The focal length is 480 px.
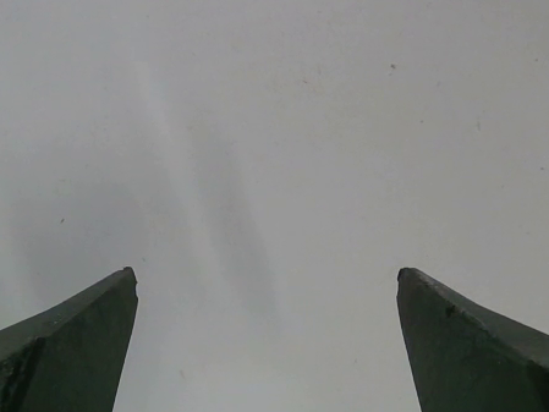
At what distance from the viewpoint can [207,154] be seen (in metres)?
0.323

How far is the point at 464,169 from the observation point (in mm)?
363

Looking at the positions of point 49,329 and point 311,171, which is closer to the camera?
point 49,329

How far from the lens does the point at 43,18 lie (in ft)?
1.022

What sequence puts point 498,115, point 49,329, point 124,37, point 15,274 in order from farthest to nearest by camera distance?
point 498,115, point 124,37, point 15,274, point 49,329

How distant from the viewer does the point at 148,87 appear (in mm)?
321

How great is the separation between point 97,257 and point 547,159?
1.134ft

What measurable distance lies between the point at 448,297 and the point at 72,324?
86 millimetres

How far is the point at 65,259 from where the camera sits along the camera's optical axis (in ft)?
0.973

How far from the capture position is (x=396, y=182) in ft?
1.149

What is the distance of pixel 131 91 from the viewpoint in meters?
0.318

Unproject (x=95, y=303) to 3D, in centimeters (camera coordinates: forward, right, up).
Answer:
(11.4, -4.3, -2.4)

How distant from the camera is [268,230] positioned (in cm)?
32.6

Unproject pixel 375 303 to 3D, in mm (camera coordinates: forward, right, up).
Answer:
(336, 72, -69)

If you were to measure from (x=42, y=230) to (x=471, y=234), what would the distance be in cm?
30.0

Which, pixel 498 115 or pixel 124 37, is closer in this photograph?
pixel 124 37

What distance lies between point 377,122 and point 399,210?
6.6cm

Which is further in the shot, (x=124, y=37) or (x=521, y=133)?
(x=521, y=133)

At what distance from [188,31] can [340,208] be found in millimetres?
161

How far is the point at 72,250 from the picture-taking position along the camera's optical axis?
0.298 metres

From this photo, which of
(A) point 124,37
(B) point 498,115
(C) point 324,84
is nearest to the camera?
(A) point 124,37

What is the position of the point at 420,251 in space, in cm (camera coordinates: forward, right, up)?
(34.8, 10.6, -3.3)

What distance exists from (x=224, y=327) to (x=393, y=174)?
16.2 centimetres
